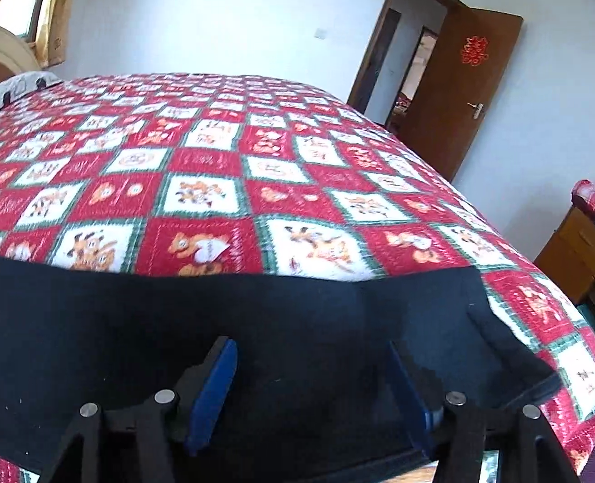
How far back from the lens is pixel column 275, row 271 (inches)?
8 in.
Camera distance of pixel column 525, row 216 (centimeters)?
151 cm.
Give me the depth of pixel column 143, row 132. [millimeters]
409 mm.
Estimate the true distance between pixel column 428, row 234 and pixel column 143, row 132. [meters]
0.47 m.
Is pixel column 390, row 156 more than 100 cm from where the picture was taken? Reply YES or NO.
NO.
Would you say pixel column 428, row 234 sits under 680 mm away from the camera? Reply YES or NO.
YES.
